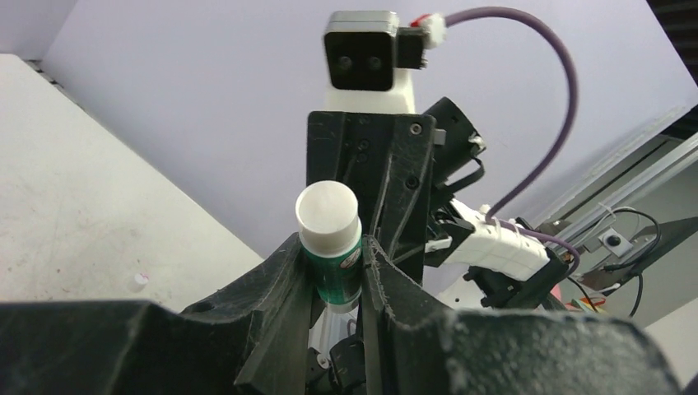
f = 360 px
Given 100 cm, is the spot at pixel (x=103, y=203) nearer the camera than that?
yes
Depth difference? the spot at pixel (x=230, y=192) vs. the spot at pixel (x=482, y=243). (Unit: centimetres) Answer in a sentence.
The spot at pixel (x=230, y=192) is farther by 40.3 cm.
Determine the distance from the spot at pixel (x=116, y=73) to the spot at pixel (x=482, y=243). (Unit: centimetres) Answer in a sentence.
I get 76.1 cm.
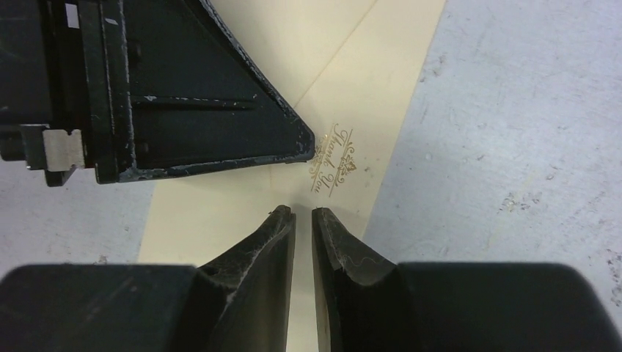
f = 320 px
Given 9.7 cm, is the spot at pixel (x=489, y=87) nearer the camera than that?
no
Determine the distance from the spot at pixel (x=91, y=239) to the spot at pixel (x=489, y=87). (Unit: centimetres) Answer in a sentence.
I get 21.9 cm.
